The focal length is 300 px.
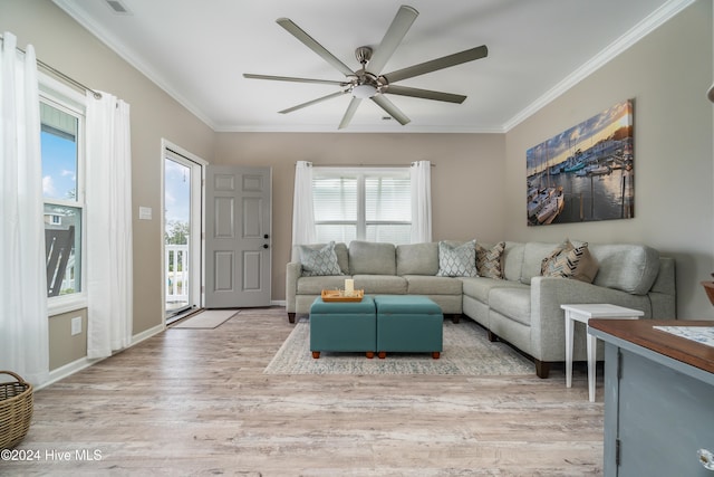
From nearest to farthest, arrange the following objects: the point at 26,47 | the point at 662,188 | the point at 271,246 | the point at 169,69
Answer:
the point at 26,47, the point at 662,188, the point at 169,69, the point at 271,246

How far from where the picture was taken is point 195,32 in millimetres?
2521

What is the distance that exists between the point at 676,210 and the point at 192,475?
3384 millimetres

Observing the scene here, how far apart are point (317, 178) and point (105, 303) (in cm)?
308

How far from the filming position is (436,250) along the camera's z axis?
4.28 meters

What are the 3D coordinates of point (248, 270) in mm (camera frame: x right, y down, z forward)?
(-1581, 470, 4402)

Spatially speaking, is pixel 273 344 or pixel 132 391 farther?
pixel 273 344

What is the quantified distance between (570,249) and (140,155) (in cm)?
405

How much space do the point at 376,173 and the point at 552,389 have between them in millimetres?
3503

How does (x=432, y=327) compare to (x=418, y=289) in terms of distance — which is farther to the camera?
(x=418, y=289)

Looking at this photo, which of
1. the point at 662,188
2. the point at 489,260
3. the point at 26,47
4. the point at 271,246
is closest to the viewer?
the point at 26,47

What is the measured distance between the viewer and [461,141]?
4.71 m

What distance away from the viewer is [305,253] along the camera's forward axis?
13.1 feet

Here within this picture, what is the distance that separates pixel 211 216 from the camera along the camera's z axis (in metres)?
4.32

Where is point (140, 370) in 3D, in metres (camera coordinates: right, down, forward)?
(-1.64, 1.00, 2.29)

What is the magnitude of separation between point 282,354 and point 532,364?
81.0 inches

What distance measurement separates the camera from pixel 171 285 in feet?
15.9

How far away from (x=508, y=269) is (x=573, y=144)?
60.1 inches

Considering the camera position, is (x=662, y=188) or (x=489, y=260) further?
(x=489, y=260)

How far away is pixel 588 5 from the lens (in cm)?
221

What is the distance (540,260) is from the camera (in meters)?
3.14

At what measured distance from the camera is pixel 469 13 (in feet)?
7.51

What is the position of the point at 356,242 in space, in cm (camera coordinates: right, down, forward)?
(-1, 7, 442)
